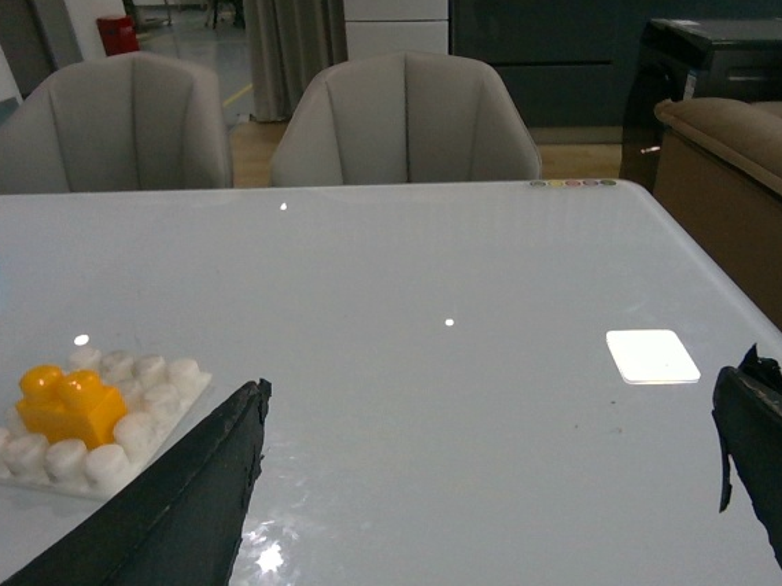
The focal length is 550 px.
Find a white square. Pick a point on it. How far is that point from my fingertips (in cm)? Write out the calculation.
Where the fingertips would meet: pixel (464, 386), depth ≈ 10.0 cm
White square: pixel (648, 356), depth ≈ 51.4 cm
Ahead = object depth − fingertip depth = 51.4 − 10.0 = 41.4 cm
Right of the fingertips ≈ 20.6 cm
Down from the fingertips ≈ 6.5 cm
Total distance = √(ahead² + right² + down²) = √(41.4² + 20.6² + 6.5²) = 46.7 cm
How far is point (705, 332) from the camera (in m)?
0.543
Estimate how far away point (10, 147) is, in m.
0.981
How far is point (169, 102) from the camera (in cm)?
98.4
